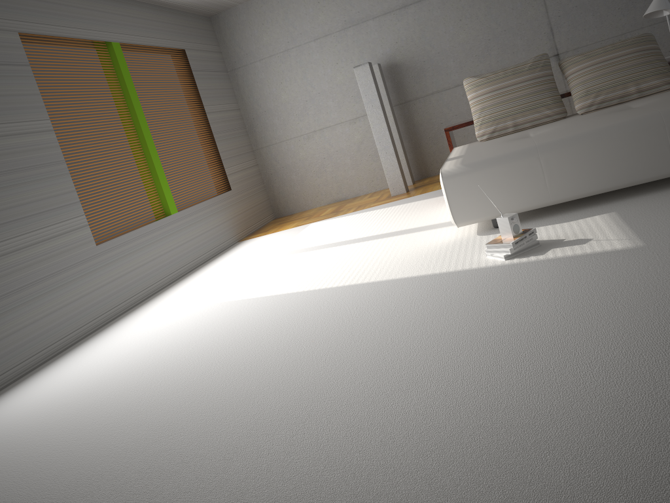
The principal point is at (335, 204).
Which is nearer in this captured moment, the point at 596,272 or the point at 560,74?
the point at 596,272

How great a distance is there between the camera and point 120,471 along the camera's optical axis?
2.25 metres

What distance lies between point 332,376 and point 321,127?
6186mm

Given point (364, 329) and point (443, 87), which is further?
point (443, 87)

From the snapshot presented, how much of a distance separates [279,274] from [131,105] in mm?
2714

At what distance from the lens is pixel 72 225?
4945 mm

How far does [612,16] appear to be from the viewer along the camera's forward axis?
7.14m

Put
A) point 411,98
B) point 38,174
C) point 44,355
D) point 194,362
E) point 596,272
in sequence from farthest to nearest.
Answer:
point 411,98 > point 38,174 > point 44,355 > point 194,362 > point 596,272

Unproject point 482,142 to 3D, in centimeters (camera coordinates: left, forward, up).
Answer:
(-133, 520, 56)

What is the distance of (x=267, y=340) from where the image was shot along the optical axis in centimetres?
326

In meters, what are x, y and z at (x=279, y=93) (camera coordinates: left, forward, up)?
(0.82, 8.47, 1.64)

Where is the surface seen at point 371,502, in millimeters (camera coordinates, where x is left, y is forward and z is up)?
(-103, 1609, -827)

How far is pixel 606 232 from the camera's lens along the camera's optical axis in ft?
10.8

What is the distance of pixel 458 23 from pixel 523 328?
6031mm

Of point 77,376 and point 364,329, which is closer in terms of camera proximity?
point 364,329

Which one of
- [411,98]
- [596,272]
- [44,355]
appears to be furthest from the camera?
[411,98]

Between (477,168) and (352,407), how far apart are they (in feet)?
7.59

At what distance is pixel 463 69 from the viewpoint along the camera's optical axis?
7.72 m

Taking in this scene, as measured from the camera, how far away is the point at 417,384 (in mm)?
2205

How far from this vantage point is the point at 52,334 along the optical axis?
4465mm

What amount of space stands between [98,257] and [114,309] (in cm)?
49

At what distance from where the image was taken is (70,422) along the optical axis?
294 cm

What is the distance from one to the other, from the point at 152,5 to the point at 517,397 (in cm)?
664
